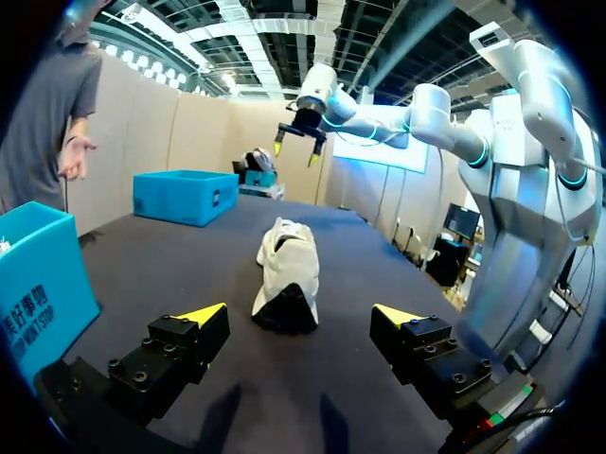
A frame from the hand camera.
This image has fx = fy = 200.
> Which of these is closer to the viewer: pixel (392, 217) or pixel (294, 264)?
pixel (294, 264)
> Can you tell how far pixel (373, 218) is from the camera in centimeters?
235 cm
> Of pixel (229, 148) and pixel (213, 200), which is a longer way from the camera?
pixel (229, 148)
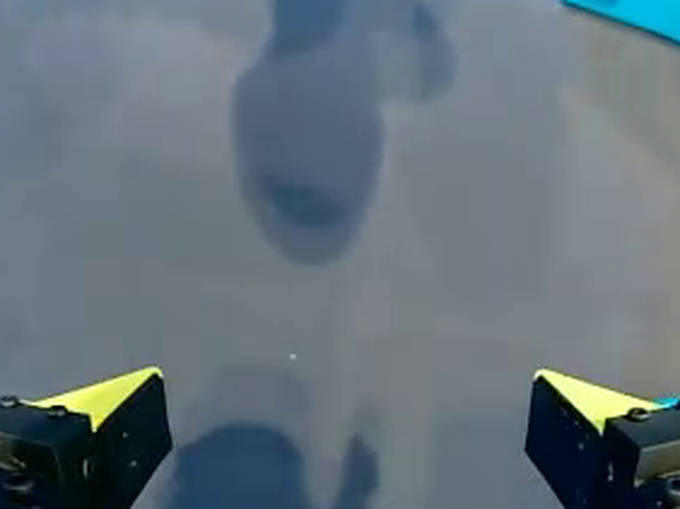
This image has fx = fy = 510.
> Which of these is closer to the viewer: pixel (136, 203) or pixel (319, 6)?
pixel (136, 203)
> Can you tell how far pixel (39, 259) is from the camera in centimeters?
32 cm
> Of pixel (510, 104) and pixel (47, 242), which is a longer way from the camera?
pixel (510, 104)
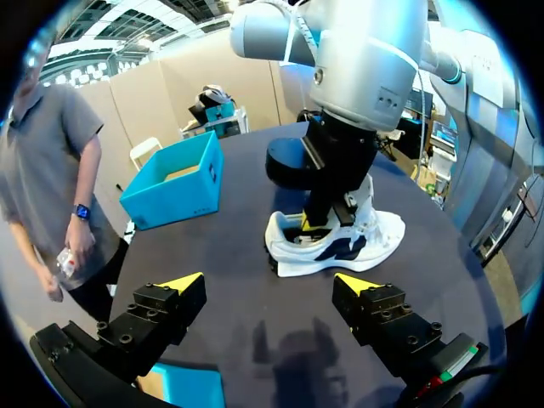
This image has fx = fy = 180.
> Which of these is closer to the viewer: pixel (246, 211) or pixel (168, 99)?
pixel (246, 211)
> Can you tell how far pixel (252, 93) is from the camera in centimeters?
196 cm
> Of pixel (416, 142) and pixel (292, 155), which is a longer way from the camera?
pixel (416, 142)
